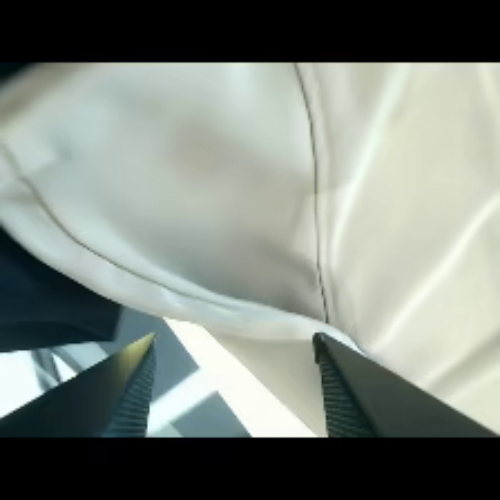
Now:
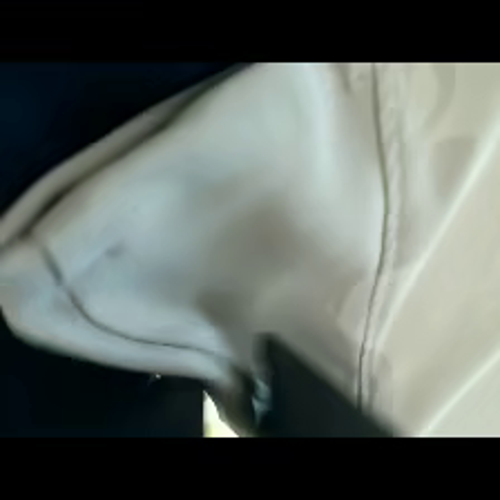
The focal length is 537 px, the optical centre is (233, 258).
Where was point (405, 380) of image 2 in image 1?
[364, 280]
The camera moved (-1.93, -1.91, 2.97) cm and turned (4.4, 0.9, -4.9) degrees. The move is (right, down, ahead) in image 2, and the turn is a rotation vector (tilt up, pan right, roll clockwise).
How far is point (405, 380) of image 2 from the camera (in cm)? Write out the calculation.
Same point in image 1: (364, 280)
Lens distortion: small
With the camera's turn undone = (364, 280) rotated by (-4.4, -0.9, 4.9) degrees = (352, 332)
Disparity in x = 352 − 405 = -53 px
Pixels from centre = 352 − 233 = 119 px
Depth = (focal length × move right − pixels from centre × move ahead) ÷ disparity = (537 × (-1.93) − 119 × 2.97) ÷ (-53) = (-1036.41 − 353.43) ÷ (-53) = -1389.84 ÷ (-53) = 26.2 cm
